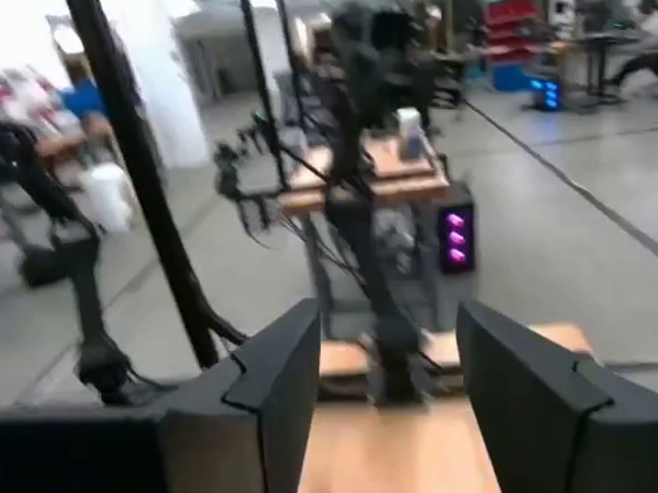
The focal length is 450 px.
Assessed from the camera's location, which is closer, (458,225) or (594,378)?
(594,378)

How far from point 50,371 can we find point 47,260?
125.9 centimetres

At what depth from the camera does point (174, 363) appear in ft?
8.40

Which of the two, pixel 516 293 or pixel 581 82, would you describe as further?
pixel 581 82

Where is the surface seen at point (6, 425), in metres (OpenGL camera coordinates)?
(-0.024, -0.014, -0.035)

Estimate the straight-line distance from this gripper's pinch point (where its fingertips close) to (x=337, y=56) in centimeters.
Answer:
47.1

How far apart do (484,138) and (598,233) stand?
2705mm

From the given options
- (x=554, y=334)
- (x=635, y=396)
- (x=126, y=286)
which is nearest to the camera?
(x=635, y=396)

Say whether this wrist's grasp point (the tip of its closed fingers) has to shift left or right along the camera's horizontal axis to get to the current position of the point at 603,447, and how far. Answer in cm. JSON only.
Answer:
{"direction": "right", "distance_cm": 1.8}

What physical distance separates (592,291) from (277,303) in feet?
6.25

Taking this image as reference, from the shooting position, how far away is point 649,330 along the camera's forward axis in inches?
81.56

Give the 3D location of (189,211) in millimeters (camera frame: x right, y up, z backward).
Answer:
(-1493, 378, -4880)

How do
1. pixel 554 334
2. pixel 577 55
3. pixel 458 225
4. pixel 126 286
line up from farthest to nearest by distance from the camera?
pixel 577 55, pixel 126 286, pixel 458 225, pixel 554 334

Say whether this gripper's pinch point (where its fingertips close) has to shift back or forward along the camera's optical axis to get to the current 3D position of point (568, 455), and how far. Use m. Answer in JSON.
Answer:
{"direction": "back", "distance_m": 0.048}

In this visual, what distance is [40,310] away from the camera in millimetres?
3368

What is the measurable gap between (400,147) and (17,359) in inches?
104.86

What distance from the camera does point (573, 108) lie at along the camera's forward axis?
5.81 m

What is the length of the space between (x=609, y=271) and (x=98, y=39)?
2808 millimetres

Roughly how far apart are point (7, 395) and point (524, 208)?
3.66 metres

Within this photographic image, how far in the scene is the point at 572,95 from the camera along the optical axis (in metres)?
5.73

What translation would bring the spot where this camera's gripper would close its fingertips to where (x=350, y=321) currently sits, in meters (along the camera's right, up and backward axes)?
(0.106, -0.402, -2.402)

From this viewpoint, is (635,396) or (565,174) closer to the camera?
(635,396)

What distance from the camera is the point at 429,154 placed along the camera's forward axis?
2354 mm

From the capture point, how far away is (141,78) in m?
5.71

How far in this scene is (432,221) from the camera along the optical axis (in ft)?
7.01

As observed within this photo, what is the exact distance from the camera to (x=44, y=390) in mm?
2501

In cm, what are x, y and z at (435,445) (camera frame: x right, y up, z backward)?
(18.4, -34.5, -76.1)
